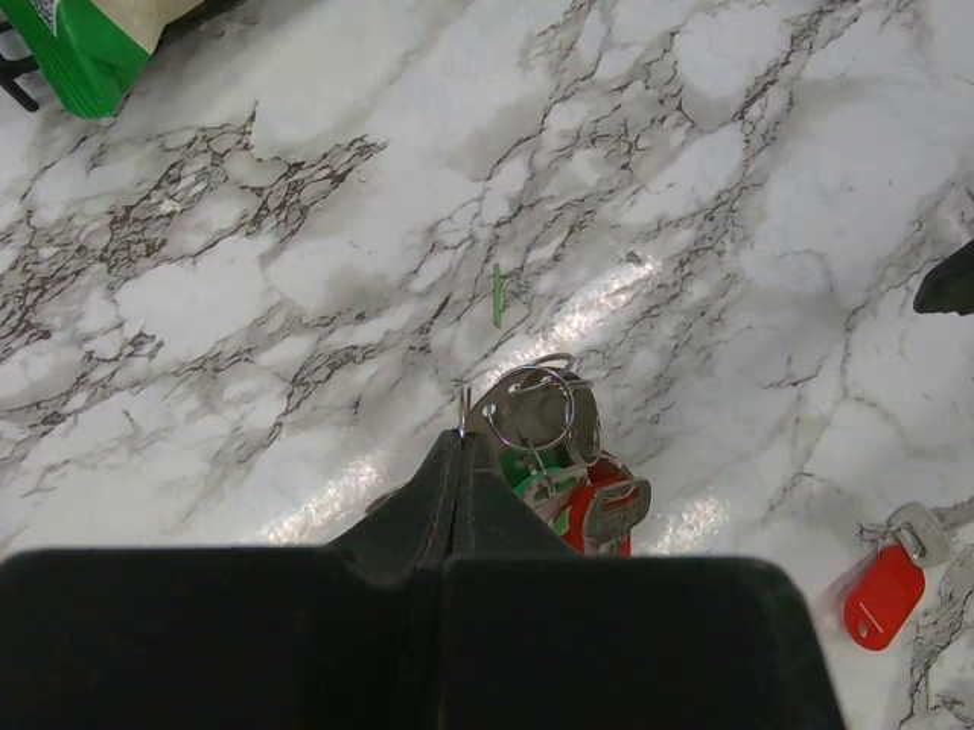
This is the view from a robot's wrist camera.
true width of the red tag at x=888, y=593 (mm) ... 23
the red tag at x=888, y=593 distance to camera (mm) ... 232
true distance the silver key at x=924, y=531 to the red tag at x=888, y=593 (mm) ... 35
